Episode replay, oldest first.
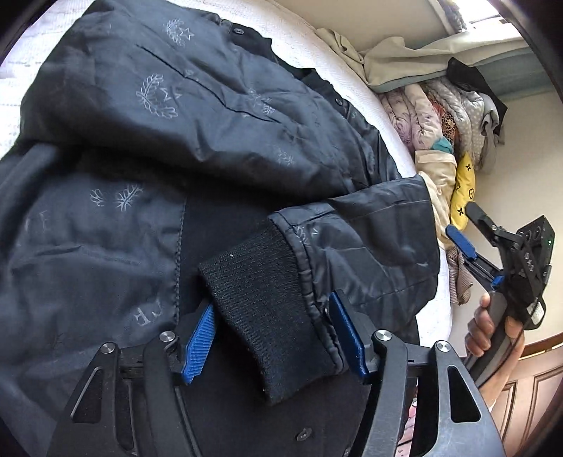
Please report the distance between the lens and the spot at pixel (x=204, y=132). 5.1 inches
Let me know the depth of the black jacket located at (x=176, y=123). 4.6 inches
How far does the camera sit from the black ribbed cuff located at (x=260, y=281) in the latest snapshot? 4.7 inches
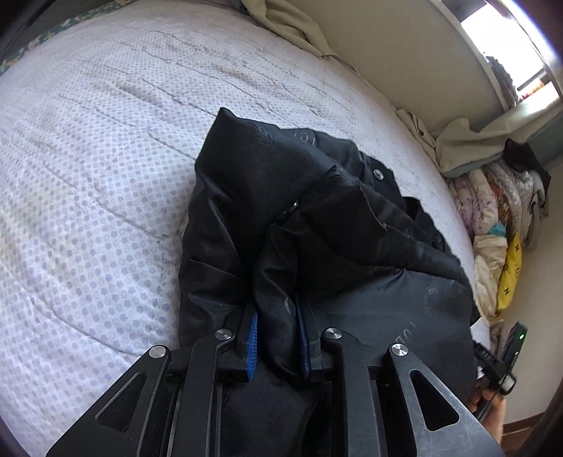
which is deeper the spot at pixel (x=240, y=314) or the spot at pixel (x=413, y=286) the spot at pixel (x=413, y=286)
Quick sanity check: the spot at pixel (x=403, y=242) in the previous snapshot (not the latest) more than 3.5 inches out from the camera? yes
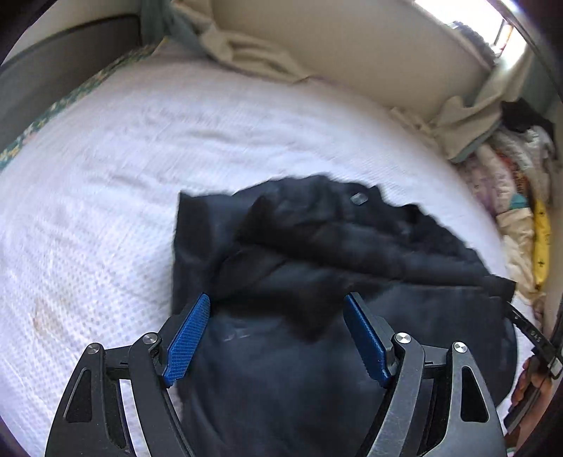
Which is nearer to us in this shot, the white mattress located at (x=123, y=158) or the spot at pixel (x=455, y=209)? the white mattress located at (x=123, y=158)
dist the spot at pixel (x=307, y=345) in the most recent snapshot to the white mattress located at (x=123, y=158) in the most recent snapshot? 12.4 inches
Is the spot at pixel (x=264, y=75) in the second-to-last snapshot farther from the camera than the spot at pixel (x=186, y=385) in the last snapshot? yes
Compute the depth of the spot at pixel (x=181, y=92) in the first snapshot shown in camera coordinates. 4.8 inches
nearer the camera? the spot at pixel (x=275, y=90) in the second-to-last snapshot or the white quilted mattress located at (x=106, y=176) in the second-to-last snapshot the white quilted mattress located at (x=106, y=176) in the second-to-last snapshot
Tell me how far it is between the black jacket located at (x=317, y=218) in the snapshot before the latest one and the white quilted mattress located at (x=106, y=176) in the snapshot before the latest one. 5.6 inches
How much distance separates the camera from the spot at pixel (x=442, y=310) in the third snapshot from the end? 19.5 inches
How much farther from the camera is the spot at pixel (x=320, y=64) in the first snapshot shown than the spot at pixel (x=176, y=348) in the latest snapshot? 12.2 inches
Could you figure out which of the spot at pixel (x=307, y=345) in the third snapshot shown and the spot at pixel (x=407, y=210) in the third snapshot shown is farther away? the spot at pixel (x=407, y=210) in the third snapshot shown
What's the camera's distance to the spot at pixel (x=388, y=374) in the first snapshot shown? 2.1 inches
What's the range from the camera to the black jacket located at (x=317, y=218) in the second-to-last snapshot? 4.3 inches
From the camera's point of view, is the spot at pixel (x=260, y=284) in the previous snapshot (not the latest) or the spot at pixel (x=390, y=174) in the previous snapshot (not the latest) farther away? the spot at pixel (x=390, y=174) in the previous snapshot (not the latest)
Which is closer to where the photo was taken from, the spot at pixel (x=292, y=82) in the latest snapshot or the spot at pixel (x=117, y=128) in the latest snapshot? the spot at pixel (x=117, y=128) in the latest snapshot
